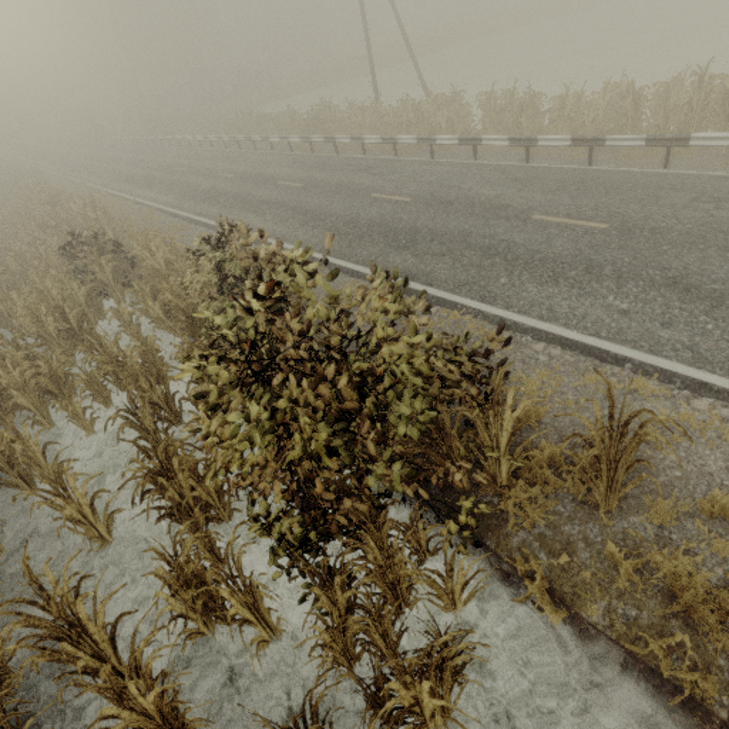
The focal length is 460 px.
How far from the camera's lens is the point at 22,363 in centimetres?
947

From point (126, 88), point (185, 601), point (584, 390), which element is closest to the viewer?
point (185, 601)

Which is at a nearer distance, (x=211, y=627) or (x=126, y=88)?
(x=211, y=627)

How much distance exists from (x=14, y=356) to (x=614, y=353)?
37.4 feet

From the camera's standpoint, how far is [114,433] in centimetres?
915

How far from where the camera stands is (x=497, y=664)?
4.97 metres

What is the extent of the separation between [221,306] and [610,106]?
14.4m

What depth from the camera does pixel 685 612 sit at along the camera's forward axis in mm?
4575

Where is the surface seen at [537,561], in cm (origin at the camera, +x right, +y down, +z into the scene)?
(186, 211, 513)

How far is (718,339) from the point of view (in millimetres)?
6840

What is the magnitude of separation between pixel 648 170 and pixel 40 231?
2198cm

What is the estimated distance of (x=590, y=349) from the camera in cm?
741

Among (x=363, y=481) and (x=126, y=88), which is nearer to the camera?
(x=363, y=481)

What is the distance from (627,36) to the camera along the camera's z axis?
31692mm

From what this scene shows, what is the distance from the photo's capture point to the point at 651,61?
80.7 ft

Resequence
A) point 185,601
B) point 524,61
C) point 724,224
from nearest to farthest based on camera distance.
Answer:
point 185,601 → point 724,224 → point 524,61

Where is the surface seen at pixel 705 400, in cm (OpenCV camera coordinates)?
(457, 46, 630)

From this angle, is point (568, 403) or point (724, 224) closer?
point (568, 403)
